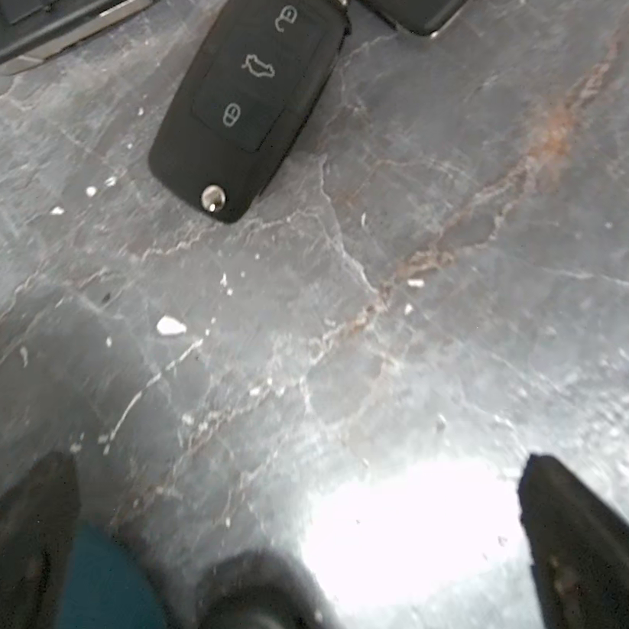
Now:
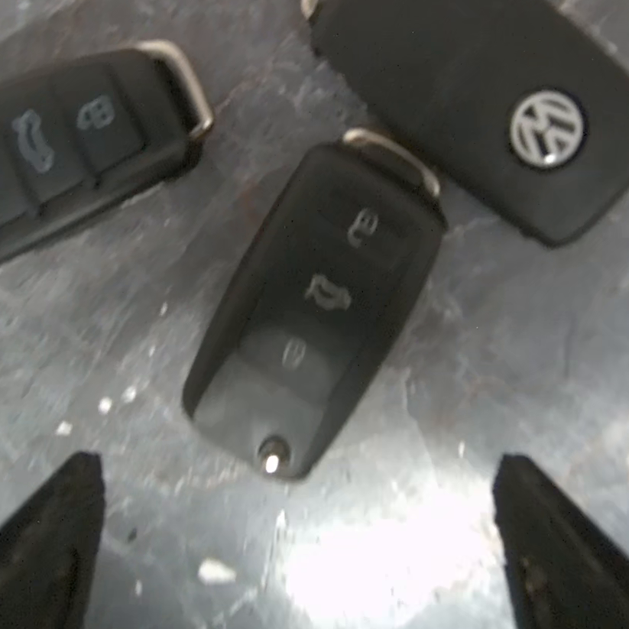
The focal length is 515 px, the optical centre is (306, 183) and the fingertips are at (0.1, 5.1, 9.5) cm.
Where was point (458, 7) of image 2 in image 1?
out of view
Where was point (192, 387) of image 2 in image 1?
[155, 146]
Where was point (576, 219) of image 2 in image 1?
[439, 11]
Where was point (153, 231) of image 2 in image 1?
[136, 49]
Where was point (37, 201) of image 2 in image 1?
[48, 0]
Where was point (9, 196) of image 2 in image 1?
out of view
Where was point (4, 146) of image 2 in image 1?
out of view
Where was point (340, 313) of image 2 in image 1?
[267, 80]
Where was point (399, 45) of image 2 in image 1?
out of view
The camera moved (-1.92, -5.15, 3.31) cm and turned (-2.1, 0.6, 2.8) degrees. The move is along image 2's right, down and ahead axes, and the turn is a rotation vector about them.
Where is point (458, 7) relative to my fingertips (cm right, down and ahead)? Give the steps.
Match in image 1: out of view, so can't triangulate
Depth ≈ 9.2 cm
Right of the camera ≈ 2.7 cm
Down from the camera ≈ -2.9 cm
From the fingertips = (right, down, depth) − fingertips = (2.7, -2.9, 9.2) − (0.1, 5.1, 9.5) = (2.6, -8.0, -0.3) cm
Would closing now pinch that exact spot? no
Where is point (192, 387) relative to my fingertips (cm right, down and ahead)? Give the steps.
Match in image 1: (155, 146)
Lens distortion: small
Corrected for the turn = (155, 146) rotated by (2.1, -0.6, -2.8) degrees = (147, 134)
Disparity in y = 134 − 387 = -253 px
Pixels from centre = 134 − 183 = -49 px
Depth = (focal length × move down − pixels from centre × move ahead) / disparity = (515 × (-5.15) − (-49) × 3.31) / (-253) = (-2652.25 − (-162.19)) / (-253) = -2490.06 / (-253) = 9.8 cm
Right of the camera ≈ -2.2 cm
Down from the camera ≈ 3.6 cm
From the fingertips = (right, down, depth) − fingertips = (-2.2, 3.6, 9.8) − (0.1, 5.1, 9.5) = (-2.3, -1.5, 0.3) cm
Would closing now pinch that exact spot? maybe
